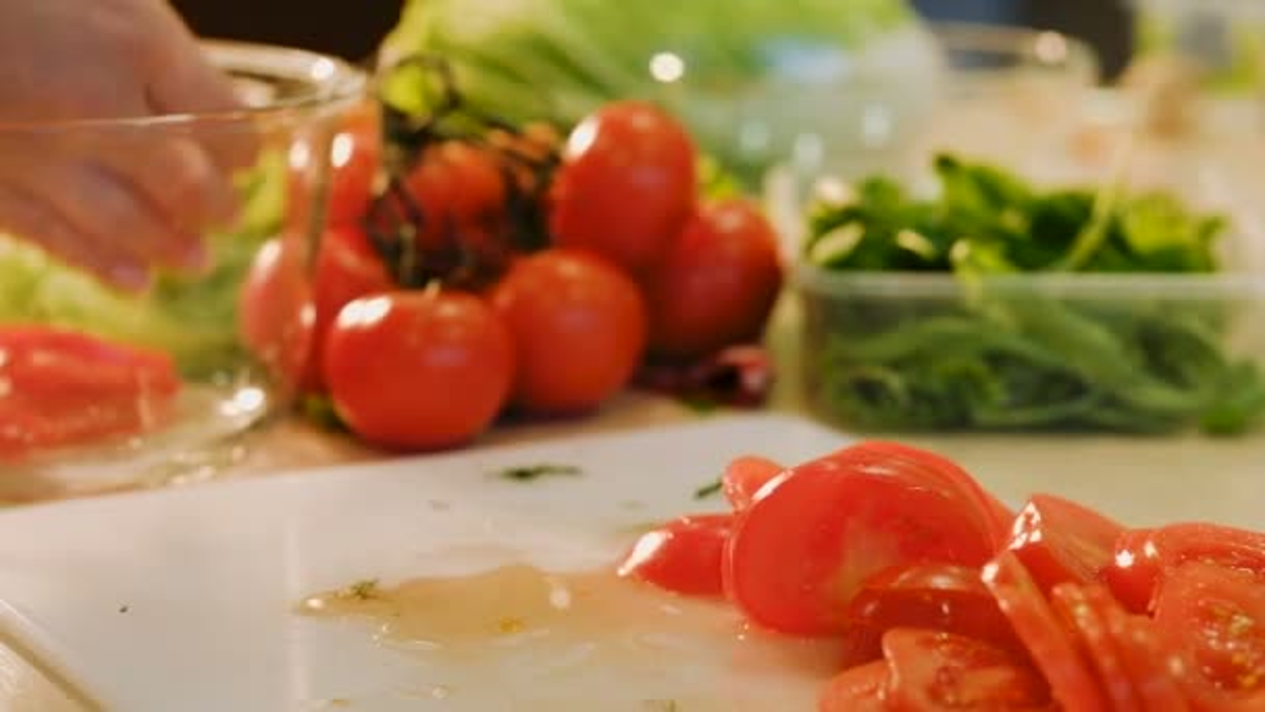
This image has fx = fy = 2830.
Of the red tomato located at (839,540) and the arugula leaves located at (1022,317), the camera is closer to the red tomato.
